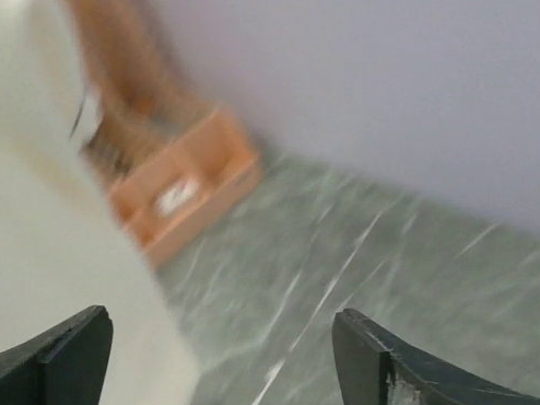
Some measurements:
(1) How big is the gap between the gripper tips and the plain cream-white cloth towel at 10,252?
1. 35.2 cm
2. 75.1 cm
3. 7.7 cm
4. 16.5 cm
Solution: 4.
